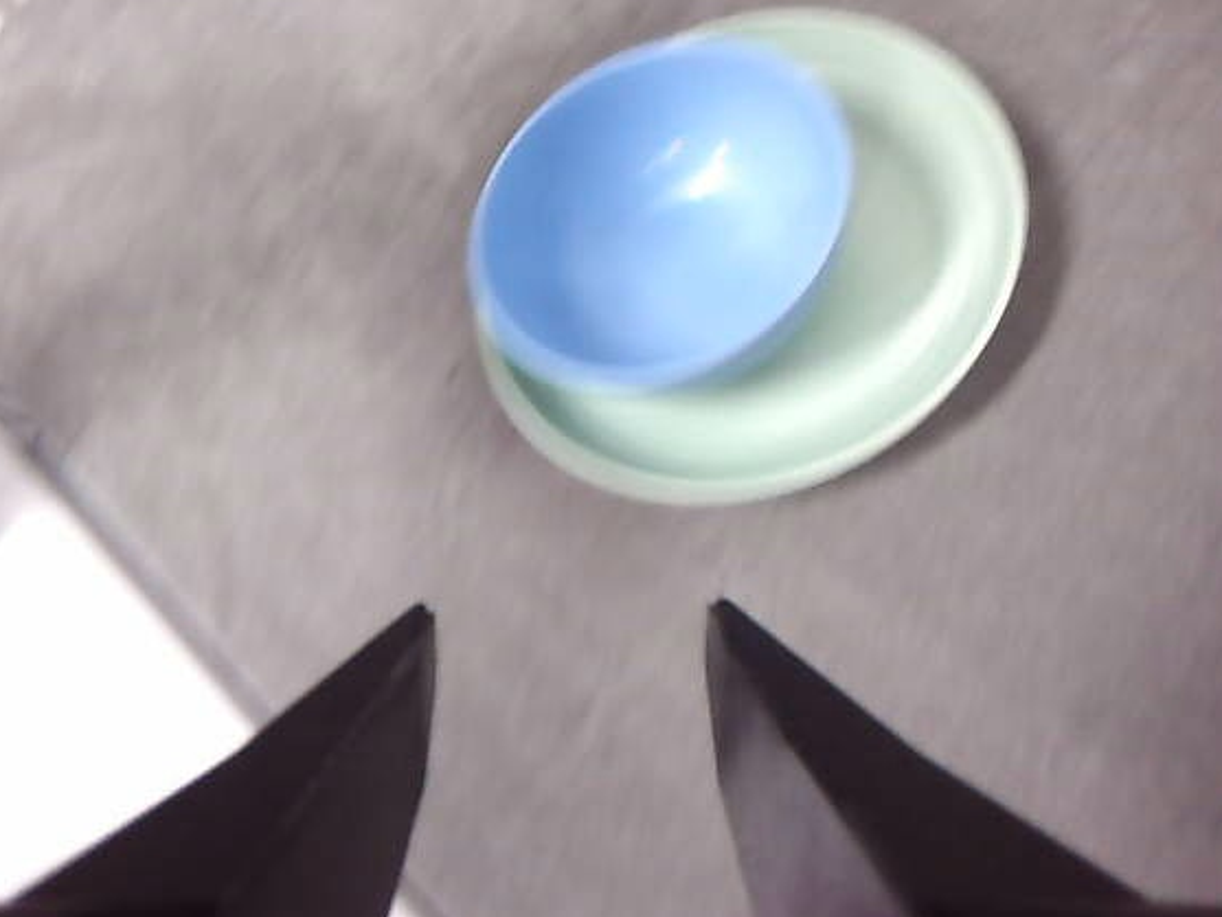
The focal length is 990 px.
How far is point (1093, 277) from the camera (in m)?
0.331
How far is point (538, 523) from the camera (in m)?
0.376
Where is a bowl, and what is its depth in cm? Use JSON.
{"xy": [663, 209], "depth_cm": 39.7}
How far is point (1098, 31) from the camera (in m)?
0.365
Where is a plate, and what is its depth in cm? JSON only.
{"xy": [911, 301], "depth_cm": 34.8}
